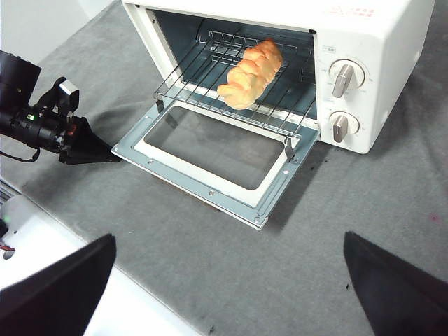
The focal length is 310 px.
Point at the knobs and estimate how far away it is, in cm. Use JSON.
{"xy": [341, 76], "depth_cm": 31.5}
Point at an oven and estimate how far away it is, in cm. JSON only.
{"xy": [378, 63], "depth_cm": 29.8}
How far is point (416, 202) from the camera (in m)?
0.388
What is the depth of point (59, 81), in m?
0.471
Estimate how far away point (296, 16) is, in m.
0.315
